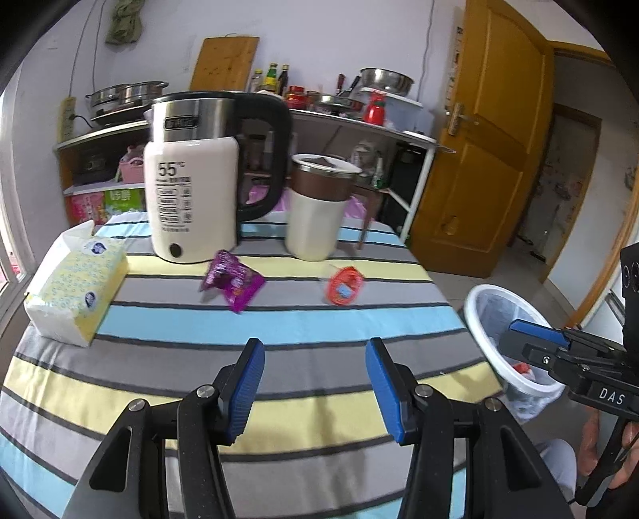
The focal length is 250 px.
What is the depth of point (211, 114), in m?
0.213
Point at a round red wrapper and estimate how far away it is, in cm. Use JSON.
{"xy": [343, 285], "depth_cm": 27.4}
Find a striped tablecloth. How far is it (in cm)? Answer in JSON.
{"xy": [279, 319], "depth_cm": 25.2}
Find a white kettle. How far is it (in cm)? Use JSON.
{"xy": [191, 191], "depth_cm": 24.6}
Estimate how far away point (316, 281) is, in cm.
31.5
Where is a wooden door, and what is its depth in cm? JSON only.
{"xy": [491, 139], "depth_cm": 89.2}
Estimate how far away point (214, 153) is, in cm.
23.7
